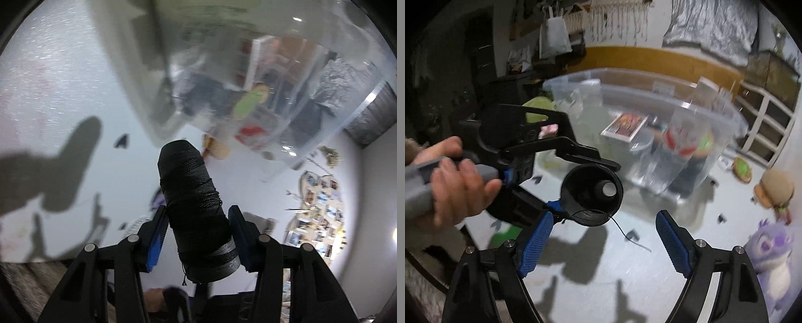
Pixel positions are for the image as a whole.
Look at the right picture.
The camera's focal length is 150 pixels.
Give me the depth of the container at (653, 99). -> 6.8in
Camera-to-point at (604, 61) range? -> 40.5in
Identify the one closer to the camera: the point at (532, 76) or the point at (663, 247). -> the point at (663, 247)
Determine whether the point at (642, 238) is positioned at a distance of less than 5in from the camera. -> no
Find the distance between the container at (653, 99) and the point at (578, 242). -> 9.8in
